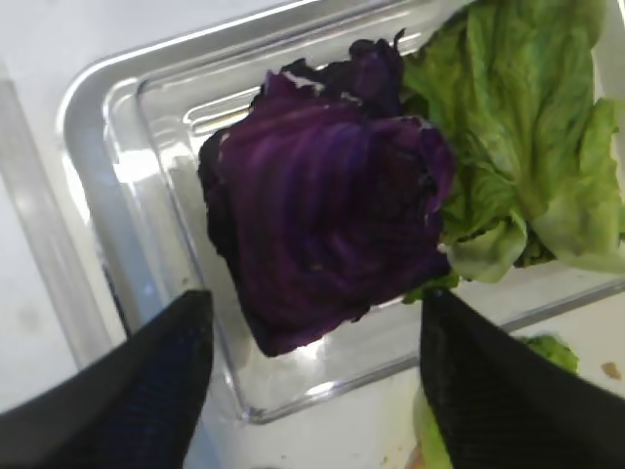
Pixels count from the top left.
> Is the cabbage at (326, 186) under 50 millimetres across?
No.
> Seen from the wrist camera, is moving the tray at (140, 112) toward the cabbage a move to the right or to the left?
Right.
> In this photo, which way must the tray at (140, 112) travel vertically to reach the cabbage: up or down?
Down.
